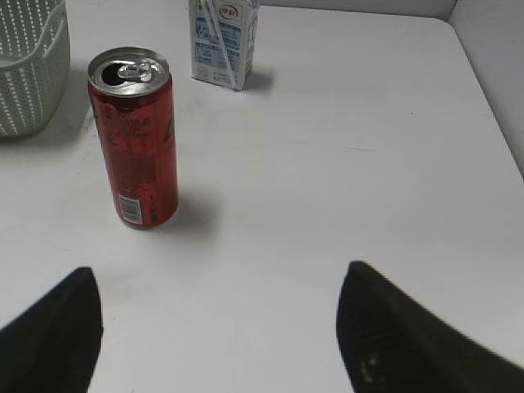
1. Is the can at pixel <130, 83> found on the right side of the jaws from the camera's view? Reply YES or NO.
NO
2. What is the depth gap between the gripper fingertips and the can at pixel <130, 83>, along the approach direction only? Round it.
The can at pixel <130, 83> is 20 cm ahead.
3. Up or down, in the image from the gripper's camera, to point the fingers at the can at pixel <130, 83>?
Should be up.
